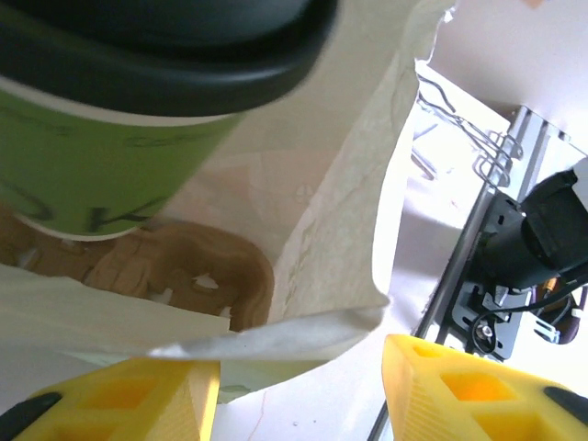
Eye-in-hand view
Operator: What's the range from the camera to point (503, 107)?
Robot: 58.3 cm from the camera.
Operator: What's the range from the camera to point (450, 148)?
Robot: 46.5 cm from the camera.
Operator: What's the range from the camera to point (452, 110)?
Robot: 50.3 cm from the camera.
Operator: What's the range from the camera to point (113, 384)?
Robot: 7.0 cm from the camera.
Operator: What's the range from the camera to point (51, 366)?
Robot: 24.9 cm from the camera.
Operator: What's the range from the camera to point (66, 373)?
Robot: 24.9 cm from the camera.
